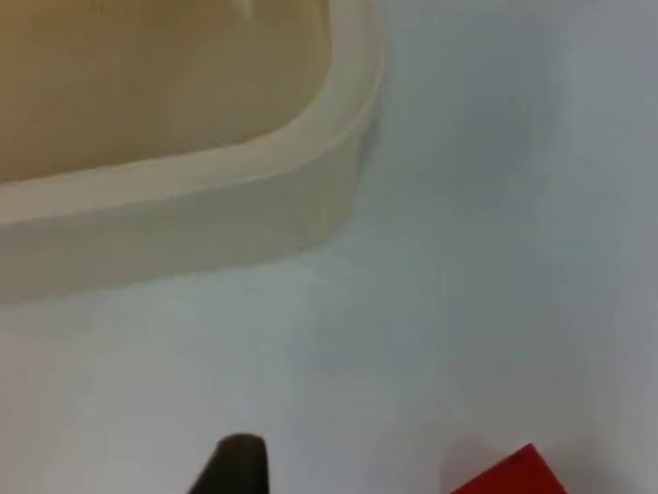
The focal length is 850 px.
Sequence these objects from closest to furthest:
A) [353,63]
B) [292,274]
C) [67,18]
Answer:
[353,63], [292,274], [67,18]

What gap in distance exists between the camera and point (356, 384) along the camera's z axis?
0.469 m

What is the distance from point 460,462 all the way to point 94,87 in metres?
0.334

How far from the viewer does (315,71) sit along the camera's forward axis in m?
0.554

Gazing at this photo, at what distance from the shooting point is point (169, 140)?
21.28 inches

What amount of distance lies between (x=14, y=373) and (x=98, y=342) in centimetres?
5.0

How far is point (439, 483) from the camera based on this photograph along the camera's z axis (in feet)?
1.456

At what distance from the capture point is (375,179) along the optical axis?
0.523 metres

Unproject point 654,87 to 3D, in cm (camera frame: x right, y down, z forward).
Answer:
(20.1, -9.9, 53.7)

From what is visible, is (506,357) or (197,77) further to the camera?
(197,77)

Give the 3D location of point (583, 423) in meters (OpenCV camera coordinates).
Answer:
(0.134, 0.093, 0.452)

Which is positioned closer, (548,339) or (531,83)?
(548,339)

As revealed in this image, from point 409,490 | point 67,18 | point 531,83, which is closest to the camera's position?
point 409,490

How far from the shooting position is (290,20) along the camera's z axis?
573 millimetres

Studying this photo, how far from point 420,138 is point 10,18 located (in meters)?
0.295

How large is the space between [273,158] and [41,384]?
20.9 centimetres

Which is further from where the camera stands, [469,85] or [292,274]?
[469,85]

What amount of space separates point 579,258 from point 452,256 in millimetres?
71

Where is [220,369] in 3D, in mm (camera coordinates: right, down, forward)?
(-61, 69, 478)

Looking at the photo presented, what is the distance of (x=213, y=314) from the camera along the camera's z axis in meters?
0.492

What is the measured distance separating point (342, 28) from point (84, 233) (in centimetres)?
16.0

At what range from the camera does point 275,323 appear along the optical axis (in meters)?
0.487

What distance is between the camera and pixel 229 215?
0.427 m
